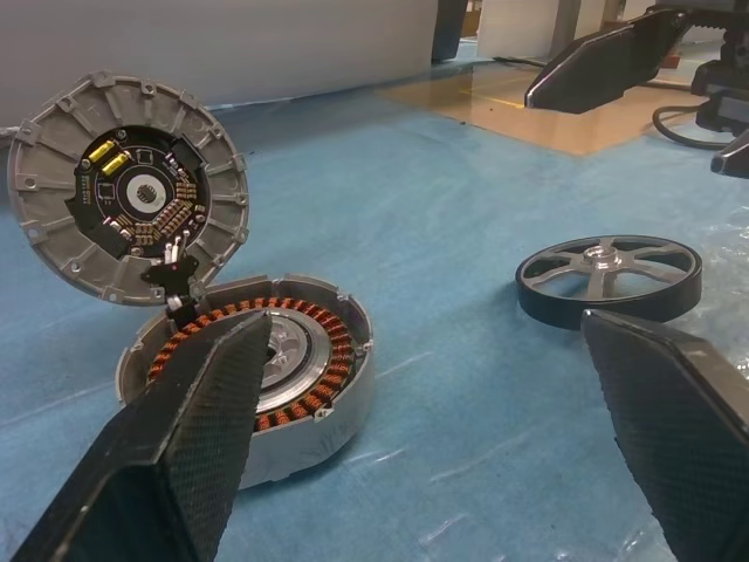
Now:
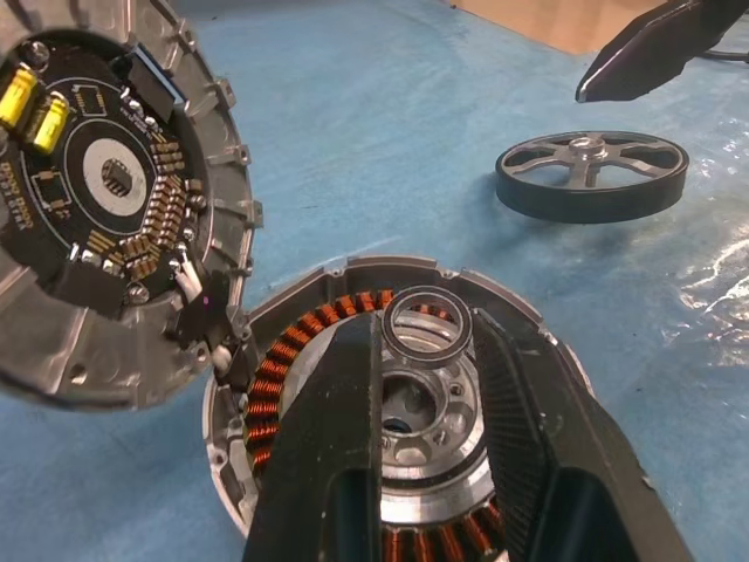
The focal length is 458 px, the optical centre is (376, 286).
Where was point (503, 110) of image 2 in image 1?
[519, 218]
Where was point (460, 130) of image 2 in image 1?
[479, 241]
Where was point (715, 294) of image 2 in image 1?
out of view
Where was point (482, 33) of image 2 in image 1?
[492, 144]
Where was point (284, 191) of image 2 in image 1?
hidden
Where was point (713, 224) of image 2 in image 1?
[740, 318]
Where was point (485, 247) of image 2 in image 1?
[512, 359]
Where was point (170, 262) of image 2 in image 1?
moved
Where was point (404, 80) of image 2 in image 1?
[423, 196]
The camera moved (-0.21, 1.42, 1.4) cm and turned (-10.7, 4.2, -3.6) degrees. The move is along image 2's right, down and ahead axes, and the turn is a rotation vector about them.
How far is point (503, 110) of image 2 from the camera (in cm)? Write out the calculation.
Match in image 1: (519, 218)
Lens distortion: small
Without the rotation = (519, 218) rotated by (10.7, -4.2, 3.6) degrees = (495, 138)
Shift in y = 138 - 110 = 28 px
Pixels from centre = 138 - 286 = -148 px
Depth = (focal length * move down - pixels from centre * move ahead) / shift = (458 * 1.42 - (-148) * 1.4) / 28 = (650.36 - (-207.2)) / 28 = 857.56 / 28 = 30.6 cm
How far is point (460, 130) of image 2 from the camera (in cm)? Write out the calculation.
Match in image 1: (479, 241)
Lens distortion: small
Without the rotation = (479, 241) rotated by (10.7, -4.2, 3.6) degrees = (453, 159)
Shift in y = 159 - 130 = 29 px
Pixels from centre = 159 - 286 = -127 px
Depth = (focal length * move down - pixels from centre * move ahead) / shift = (458 * 1.42 - (-127) * 1.4) / 29 = (650.36 - (-177.8)) / 29 = 828.16 / 29 = 28.6 cm
